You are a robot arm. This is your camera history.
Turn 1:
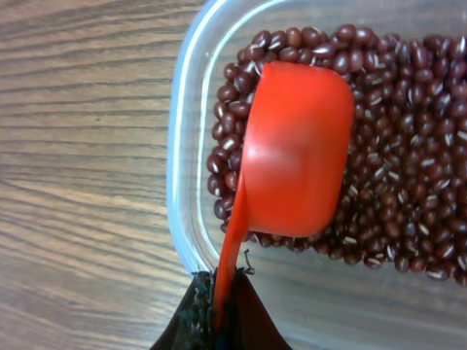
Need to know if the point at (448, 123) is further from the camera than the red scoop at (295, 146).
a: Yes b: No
a

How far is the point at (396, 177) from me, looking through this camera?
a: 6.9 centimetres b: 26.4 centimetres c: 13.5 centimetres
c

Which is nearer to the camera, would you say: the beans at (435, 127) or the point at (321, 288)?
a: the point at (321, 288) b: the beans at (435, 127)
b

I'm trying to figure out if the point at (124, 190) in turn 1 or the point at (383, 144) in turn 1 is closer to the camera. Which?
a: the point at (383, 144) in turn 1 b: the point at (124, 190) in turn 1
a

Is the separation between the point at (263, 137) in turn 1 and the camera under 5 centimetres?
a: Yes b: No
b

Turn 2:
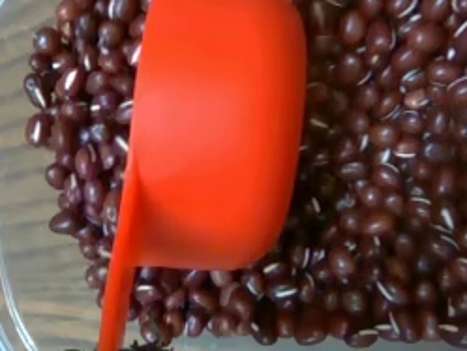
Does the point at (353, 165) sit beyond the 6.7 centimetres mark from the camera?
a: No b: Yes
b

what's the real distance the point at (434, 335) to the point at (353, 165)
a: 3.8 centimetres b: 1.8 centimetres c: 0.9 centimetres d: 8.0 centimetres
a

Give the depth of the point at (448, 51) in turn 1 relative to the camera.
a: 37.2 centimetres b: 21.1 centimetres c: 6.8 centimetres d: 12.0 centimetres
d

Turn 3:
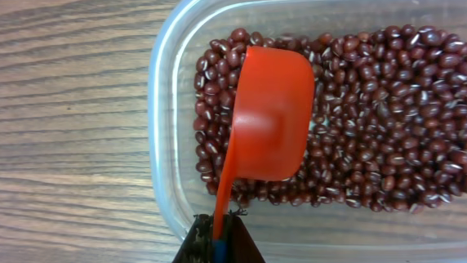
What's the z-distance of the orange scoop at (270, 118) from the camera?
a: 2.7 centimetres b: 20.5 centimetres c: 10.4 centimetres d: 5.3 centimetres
c

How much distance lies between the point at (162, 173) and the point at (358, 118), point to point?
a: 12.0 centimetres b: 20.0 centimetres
a

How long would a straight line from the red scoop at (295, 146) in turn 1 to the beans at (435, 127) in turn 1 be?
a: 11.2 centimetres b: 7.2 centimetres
b

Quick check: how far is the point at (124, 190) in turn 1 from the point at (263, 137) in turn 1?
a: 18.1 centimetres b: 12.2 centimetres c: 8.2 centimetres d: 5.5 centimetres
b

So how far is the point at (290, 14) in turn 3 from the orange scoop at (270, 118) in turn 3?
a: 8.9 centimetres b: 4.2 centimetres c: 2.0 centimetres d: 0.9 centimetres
a

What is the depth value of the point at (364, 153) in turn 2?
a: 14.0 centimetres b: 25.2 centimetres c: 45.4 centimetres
a

